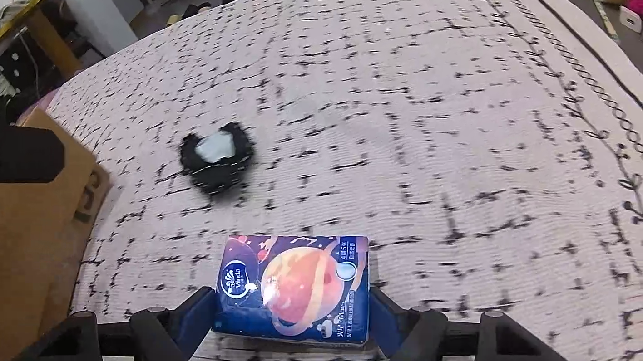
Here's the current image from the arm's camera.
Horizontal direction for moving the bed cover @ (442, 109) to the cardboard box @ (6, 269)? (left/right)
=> left
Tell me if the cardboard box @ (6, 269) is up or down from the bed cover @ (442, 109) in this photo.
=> down
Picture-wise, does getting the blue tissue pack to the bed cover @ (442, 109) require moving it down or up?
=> up
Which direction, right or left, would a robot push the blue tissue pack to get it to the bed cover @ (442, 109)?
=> right
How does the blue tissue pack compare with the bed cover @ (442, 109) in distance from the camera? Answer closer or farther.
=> closer
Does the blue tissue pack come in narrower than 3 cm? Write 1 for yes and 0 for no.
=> 0
